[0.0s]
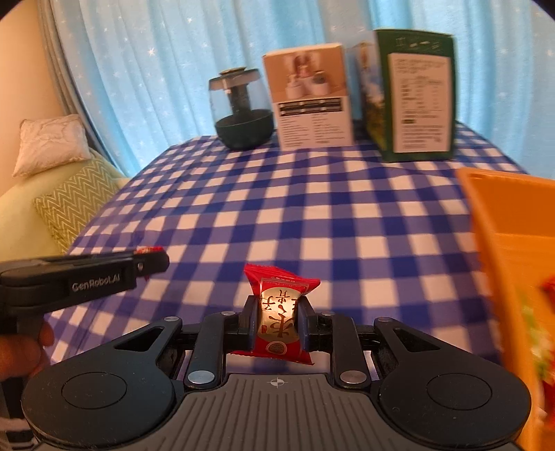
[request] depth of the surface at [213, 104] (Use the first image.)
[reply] The surface at [213, 104] has a depth from the camera of 47.5 centimeters.
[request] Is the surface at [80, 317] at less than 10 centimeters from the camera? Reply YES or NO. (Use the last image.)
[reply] NO.
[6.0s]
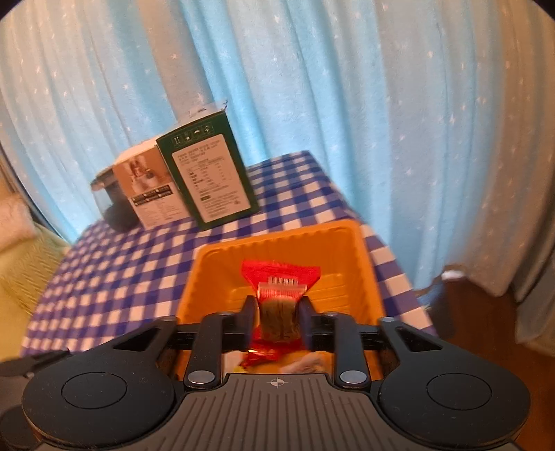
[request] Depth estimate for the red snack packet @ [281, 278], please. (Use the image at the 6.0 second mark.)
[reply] The range from the camera to the red snack packet @ [281, 278] is 14.9 centimeters.
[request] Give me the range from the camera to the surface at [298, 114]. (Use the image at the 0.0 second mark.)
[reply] The estimated depth of the surface at [298, 114] from the camera is 41.2 centimeters.
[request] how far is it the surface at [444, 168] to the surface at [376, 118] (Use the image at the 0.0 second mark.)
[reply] The distance of the surface at [444, 168] from the surface at [376, 118] is about 13.1 centimeters.
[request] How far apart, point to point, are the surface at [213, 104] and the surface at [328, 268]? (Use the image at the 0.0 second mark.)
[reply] A straight line from the surface at [213, 104] to the surface at [328, 268] would be 42.6 centimeters long.
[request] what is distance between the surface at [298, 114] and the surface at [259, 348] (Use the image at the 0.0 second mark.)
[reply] The actual distance between the surface at [298, 114] and the surface at [259, 348] is close to 39.6 centimeters.
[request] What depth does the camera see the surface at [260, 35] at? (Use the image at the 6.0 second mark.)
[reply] Seen from the camera, the surface at [260, 35] lies at a depth of 49.0 centimeters.
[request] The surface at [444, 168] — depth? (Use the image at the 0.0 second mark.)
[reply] Seen from the camera, the surface at [444, 168] lies at a depth of 31.9 centimeters.
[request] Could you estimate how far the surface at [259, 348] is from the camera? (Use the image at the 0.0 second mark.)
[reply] Along the camera's viewing axis, the surface at [259, 348] is 12.7 centimeters out.
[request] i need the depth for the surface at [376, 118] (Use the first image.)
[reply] The range from the camera to the surface at [376, 118] is 35.4 centimeters.
